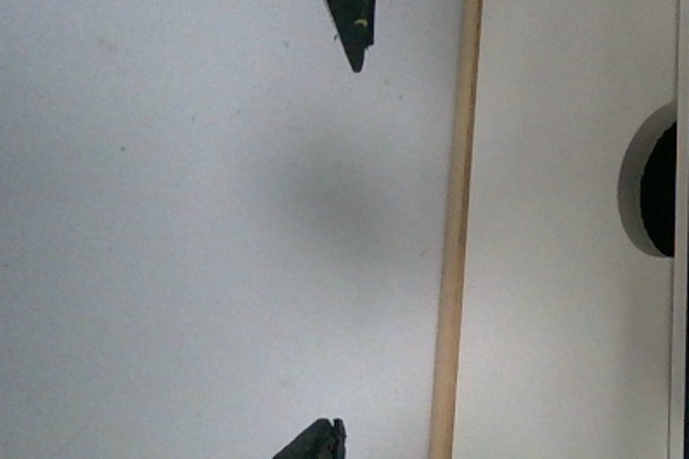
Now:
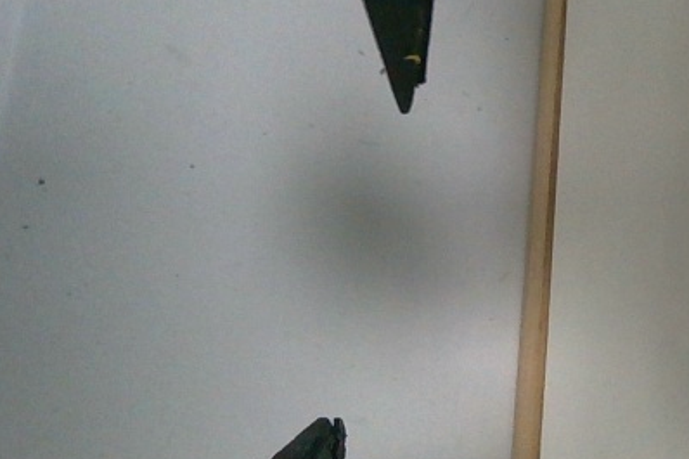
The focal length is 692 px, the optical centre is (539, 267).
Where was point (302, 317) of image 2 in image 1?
[232, 289]
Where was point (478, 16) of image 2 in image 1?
[400, 9]
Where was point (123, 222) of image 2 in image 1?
[58, 201]
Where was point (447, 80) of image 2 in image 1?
[372, 71]
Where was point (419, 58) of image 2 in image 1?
moved
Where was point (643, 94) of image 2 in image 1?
[544, 84]
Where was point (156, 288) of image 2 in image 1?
[91, 262]
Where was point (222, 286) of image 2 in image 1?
[155, 260]
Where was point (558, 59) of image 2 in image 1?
[475, 51]
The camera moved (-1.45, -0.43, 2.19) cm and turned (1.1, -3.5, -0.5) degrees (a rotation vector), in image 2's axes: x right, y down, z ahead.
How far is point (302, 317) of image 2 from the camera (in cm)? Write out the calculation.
Match in image 1: (232, 289)
Lens distortion: small
With the camera's turn undone = (232, 289) rotated by (-1.1, 3.5, 0.5) degrees = (281, 299)
Shift in x = 281 - 302 = -21 px
Pixels from centre = 281 - 539 = -258 px
Depth = (focal length × move right - pixels from centre × move ahead) / shift = (692 × (-1.45) - (-258) × 2.19) / (-21) = (-1003.4 - (-565.02)) / (-21) = -438.38 / (-21) = 20.9 cm
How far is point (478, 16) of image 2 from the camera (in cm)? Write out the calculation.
Match in image 1: (400, 9)
Lens distortion: small
With the camera's turn undone = (400, 9) rotated by (-1.1, 3.5, 0.5) degrees = (446, 26)
Shift in x = 446 - 478 = -32 px
Pixels from centre = 446 - 539 = -93 px
Depth = (focal length × move right - pixels from centre × move ahead) / shift = (692 × (-1.45) - (-93) × 2.19) / (-32) = (-1003.4 - (-203.67)) / (-32) = -799.73 / (-32) = 25.0 cm
